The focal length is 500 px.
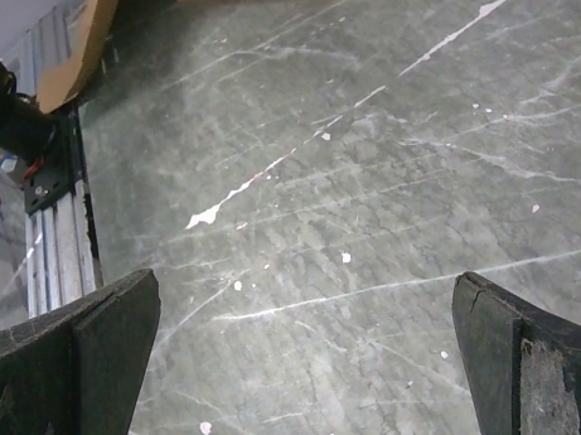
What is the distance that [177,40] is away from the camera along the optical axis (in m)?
0.591

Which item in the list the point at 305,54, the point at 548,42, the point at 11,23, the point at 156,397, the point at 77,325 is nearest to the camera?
the point at 77,325

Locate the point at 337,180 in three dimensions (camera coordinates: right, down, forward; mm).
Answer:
(37, -29, 390)

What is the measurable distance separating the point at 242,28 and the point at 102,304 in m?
0.474

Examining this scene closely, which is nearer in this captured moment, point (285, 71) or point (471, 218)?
point (471, 218)

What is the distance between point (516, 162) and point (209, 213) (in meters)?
0.257

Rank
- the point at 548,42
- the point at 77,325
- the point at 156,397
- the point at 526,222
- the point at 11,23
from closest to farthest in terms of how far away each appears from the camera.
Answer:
the point at 77,325 → the point at 526,222 → the point at 548,42 → the point at 156,397 → the point at 11,23

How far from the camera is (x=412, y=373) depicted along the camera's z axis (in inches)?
11.84

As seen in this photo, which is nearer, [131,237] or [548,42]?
[548,42]

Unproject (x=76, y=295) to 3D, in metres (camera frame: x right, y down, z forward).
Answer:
(-0.208, 0.076, 0.494)

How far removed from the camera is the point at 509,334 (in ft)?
0.338

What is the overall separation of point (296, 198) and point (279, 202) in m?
0.017

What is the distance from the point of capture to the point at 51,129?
0.616 meters

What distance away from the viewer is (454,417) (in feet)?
0.915

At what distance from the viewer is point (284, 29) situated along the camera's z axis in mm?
499

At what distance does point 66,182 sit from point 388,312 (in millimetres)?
415

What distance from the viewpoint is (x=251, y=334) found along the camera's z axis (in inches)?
14.70

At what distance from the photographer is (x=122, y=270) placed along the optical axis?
475 millimetres

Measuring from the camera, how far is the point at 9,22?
0.802 m

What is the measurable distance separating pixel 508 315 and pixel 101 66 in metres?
0.662

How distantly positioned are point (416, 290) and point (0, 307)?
47.1 cm

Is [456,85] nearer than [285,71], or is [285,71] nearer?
[456,85]

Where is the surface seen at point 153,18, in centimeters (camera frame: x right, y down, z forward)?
(-17.3, -25.2, 64.0)
